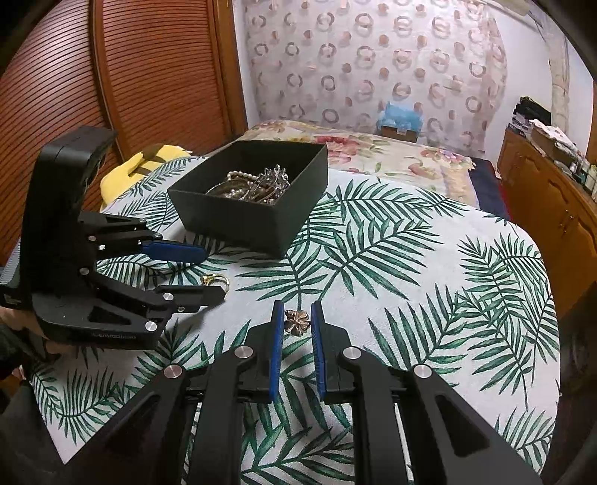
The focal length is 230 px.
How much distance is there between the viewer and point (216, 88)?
3.336ft

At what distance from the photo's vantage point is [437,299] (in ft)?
0.52

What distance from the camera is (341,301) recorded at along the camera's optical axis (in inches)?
6.59

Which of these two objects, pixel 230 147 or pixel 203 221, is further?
pixel 230 147

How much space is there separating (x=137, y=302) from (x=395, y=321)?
17.3 cm

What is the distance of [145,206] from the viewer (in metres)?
0.30

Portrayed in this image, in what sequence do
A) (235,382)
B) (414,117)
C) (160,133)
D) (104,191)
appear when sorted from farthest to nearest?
(414,117), (160,133), (104,191), (235,382)

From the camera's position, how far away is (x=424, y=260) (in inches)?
7.29

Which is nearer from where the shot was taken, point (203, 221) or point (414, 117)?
point (203, 221)

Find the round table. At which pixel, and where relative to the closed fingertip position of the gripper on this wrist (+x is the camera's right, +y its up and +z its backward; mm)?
(429, 269), offset (115, 21, -49)

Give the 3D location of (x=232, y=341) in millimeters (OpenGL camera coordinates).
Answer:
(-47, -64, -152)

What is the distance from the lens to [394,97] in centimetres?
148.4

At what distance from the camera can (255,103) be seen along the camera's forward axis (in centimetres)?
197.3

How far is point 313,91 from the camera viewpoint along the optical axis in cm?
170.3

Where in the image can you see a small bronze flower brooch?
(297, 322)

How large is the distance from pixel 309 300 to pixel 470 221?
21.3 cm

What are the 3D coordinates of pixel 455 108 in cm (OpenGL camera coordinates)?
(128.7, 117.4, -126.5)

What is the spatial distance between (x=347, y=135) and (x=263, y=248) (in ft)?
4.01

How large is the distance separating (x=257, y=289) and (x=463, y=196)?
94.5cm
